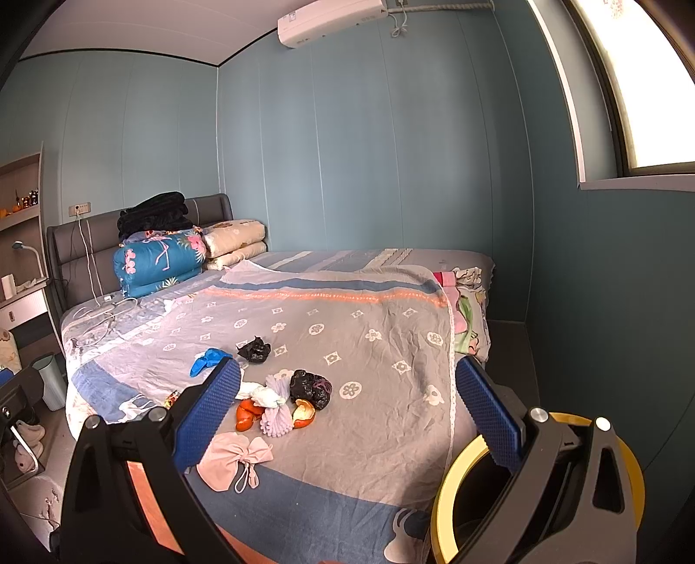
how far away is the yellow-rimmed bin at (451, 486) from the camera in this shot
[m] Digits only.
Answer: 0.199
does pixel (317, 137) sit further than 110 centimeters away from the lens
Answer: Yes.
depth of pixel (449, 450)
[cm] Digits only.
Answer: 31.8
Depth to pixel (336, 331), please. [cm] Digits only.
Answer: 69.1
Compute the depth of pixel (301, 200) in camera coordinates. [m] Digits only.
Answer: 2.051
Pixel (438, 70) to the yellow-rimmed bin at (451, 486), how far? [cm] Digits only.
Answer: 198.2
